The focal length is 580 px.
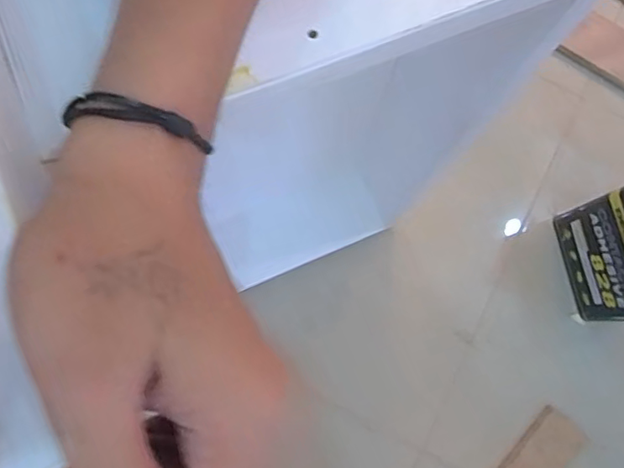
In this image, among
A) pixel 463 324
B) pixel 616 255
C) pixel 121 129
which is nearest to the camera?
pixel 121 129

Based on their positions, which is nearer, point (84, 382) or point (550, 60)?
point (84, 382)

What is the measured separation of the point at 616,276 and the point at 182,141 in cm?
69.1

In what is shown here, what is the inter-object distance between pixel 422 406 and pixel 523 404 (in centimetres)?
14.4

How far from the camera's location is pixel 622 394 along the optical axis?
2.681 ft

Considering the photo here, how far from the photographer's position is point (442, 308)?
0.86 m

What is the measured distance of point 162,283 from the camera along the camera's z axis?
5.92 inches

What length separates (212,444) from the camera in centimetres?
14.8

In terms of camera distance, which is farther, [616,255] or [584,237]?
[584,237]

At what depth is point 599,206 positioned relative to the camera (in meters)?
0.72

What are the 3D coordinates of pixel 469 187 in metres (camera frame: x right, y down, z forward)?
(0.243, -0.072, 0.875)

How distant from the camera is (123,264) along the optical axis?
0.492 feet

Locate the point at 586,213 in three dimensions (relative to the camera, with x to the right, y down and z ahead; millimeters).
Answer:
(370, -28, 758)

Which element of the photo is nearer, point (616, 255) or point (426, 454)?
point (616, 255)

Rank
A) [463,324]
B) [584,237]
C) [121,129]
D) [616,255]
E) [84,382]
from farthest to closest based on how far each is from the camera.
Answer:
[463,324] → [584,237] → [616,255] → [121,129] → [84,382]

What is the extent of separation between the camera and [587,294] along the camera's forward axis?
31.63 inches

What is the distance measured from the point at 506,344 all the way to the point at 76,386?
793mm

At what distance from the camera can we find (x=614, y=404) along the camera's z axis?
0.81 metres

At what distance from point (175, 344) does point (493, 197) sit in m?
0.79

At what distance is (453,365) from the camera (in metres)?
0.85

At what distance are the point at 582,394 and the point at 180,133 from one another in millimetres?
819

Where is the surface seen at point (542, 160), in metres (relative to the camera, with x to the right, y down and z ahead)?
(0.361, -0.115, 0.879)

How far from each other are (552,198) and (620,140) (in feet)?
0.54
